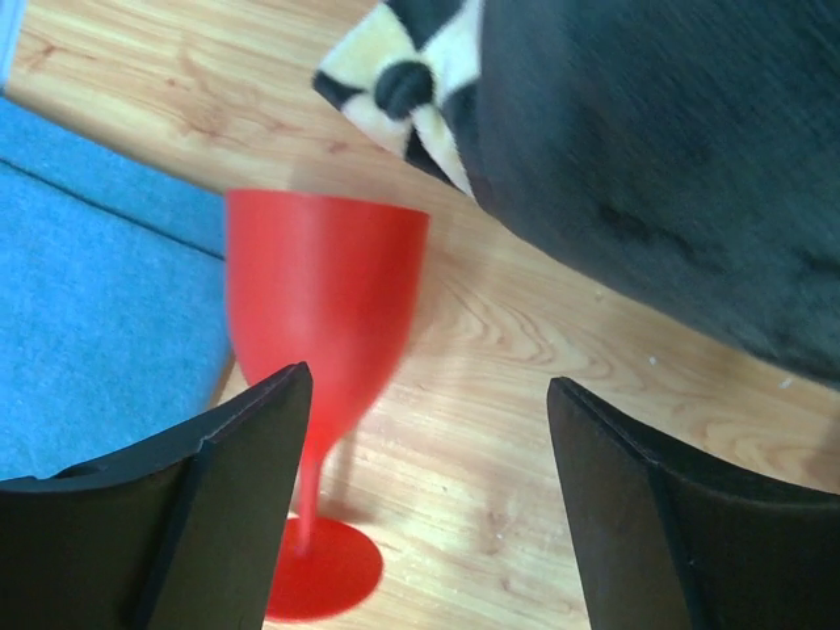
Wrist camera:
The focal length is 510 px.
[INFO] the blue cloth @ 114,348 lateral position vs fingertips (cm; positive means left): 16.1
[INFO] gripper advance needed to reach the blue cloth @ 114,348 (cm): 7.0
